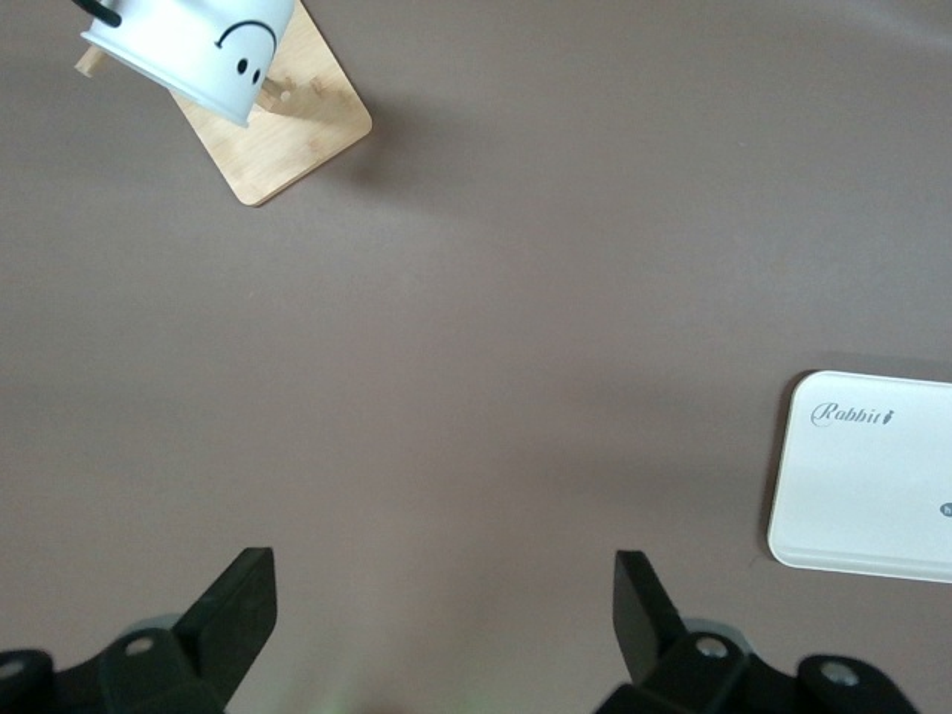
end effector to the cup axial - 17.6 centimetres
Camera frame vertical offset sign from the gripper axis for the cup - up
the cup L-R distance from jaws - left by 14.2 centimetres
